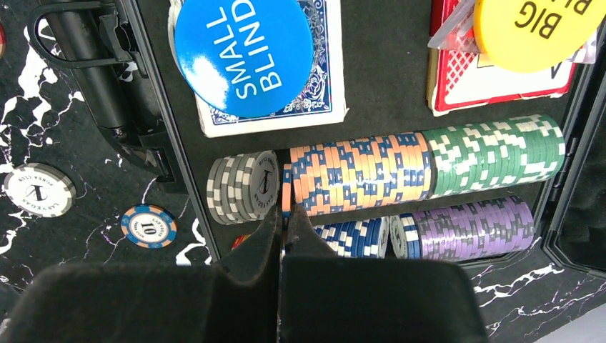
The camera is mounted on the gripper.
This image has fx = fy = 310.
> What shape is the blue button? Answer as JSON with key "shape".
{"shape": "round"}
> Is the surface at 197,79 further back in the scene than the surface at 379,251? Answer yes or no.
no
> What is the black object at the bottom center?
It is the robot's or hand-held gripper, with its jaws pointing up into the picture.
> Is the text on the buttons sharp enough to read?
Yes, the lettering on the buttons is clear and easy to read.
> Camera distance of the orange-and-blue chip @ 286,187 in m? A rough figure will do. Number only.
0.14
> does the surface at 162,294 exceed 0.014 m in distance from the camera
Answer yes or no.
yes
